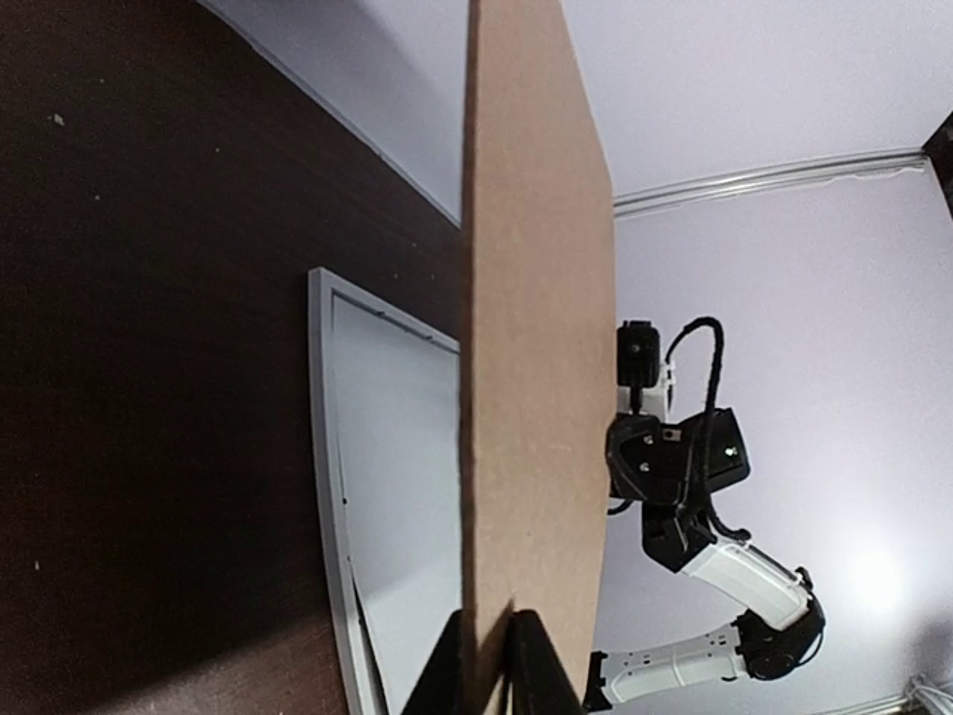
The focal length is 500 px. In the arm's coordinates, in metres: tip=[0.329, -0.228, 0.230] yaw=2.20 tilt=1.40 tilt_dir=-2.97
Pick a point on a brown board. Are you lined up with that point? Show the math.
Brown board: at (521, 535)
Going straight down, the gripper lands at: (55, 588)
Error right in the picture ≈ -0.011 m (measured in the arm's xy plane; from this camera angle, the point appears right of the landing spot)
Error up in the picture ≈ 0.017 m
Picture right, in the arm's axes = (cos(yaw), sin(yaw)) = (cos(2.20), sin(2.20)) = (-0.589, 0.808)
Picture up, in the arm's axes = (-sin(yaw), cos(yaw)) = (-0.808, -0.589)
Move = error right × picture right + error up × picture up = -0.011 × (-0.589, 0.808) + 0.017 × (-0.808, -0.589) = (-0.007, -0.019) m
New position = tip + move = (0.329, -0.228) + (-0.007, -0.019) = (0.322, -0.247) m
Distance to move = √((-0.007)² + (-0.019)²) = 0.02025 m
Lined up (within 0.02 m)? 0.02025 ≥ 0.02, so no
